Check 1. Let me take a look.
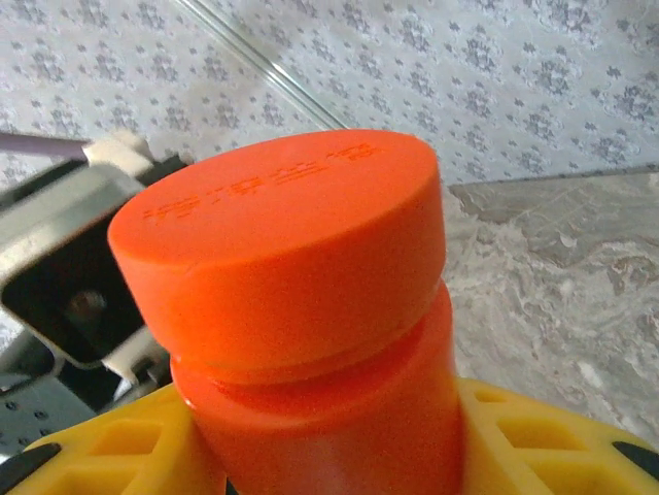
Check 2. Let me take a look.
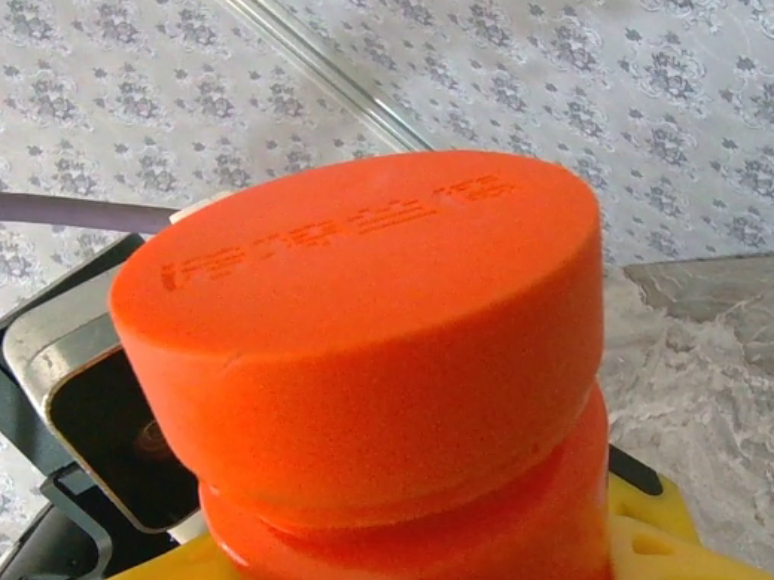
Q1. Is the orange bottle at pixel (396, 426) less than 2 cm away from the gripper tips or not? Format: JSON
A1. {"result": false}

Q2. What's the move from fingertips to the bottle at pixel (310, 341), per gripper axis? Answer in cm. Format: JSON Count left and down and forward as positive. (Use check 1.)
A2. {"left_cm": 0.4, "down_cm": -3.9, "forward_cm": -2.8}

